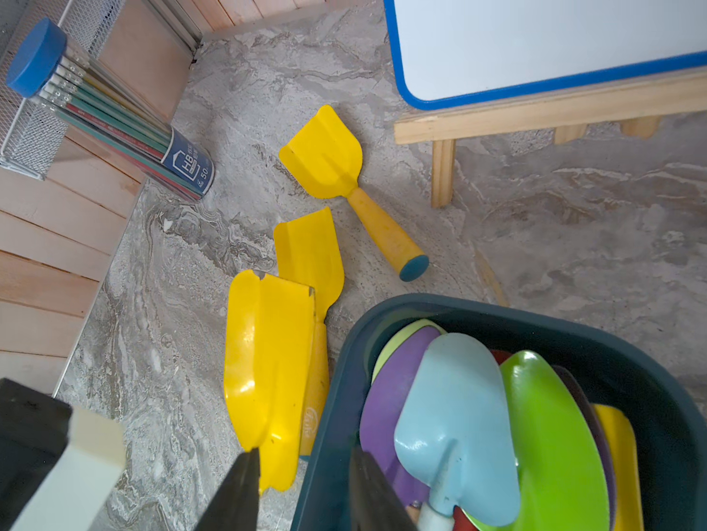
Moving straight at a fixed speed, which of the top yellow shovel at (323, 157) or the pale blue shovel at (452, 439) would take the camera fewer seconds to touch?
the pale blue shovel
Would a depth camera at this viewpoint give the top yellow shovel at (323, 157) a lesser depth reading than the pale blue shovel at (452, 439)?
no
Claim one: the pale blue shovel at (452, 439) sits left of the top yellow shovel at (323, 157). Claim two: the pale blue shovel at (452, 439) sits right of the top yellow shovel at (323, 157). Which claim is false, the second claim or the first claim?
the first claim
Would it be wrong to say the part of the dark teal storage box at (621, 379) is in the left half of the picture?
yes
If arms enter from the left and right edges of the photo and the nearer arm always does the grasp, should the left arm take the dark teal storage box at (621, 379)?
no
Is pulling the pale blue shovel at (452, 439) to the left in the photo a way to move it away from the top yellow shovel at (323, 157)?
no
